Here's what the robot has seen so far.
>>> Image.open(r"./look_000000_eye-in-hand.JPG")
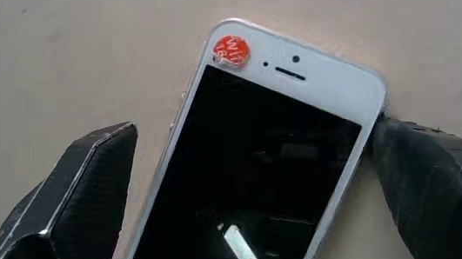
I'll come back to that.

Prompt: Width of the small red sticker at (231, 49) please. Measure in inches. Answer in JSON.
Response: {"estimate_in": 0.5}

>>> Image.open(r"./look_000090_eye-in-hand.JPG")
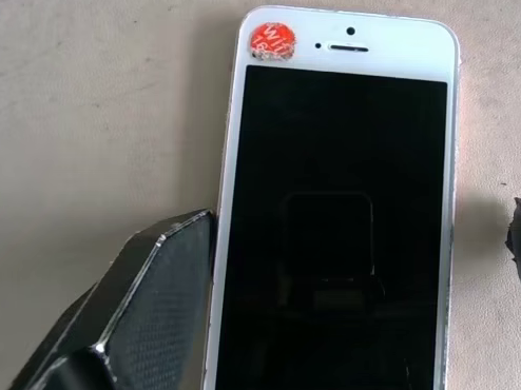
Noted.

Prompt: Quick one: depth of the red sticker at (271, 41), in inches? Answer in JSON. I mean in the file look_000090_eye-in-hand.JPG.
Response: {"estimate_in": 4.1}

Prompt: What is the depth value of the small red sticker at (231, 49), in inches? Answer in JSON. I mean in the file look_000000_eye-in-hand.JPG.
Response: {"estimate_in": 4.3}

